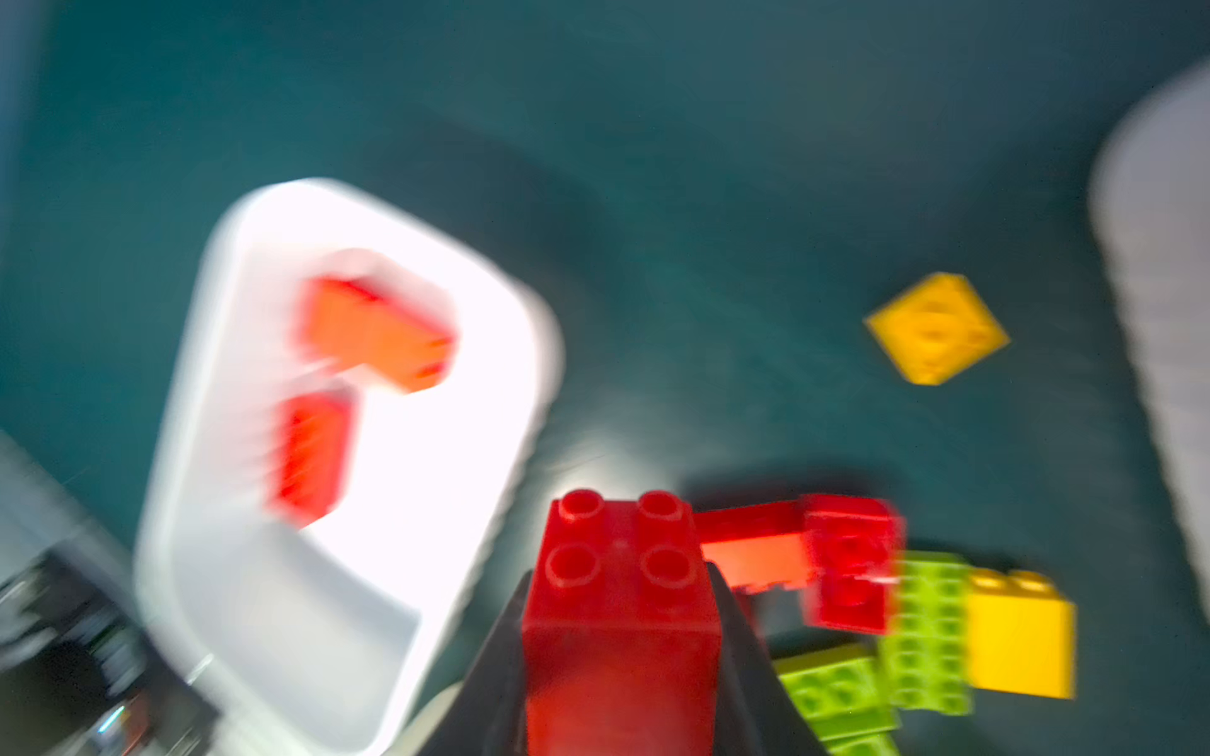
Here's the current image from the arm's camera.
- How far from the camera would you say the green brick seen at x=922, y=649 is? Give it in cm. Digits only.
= 18.7
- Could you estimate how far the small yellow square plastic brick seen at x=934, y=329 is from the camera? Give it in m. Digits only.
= 0.175
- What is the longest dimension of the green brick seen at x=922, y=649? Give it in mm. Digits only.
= 66
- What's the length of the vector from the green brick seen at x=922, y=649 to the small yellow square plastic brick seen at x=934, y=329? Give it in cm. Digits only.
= 13.3
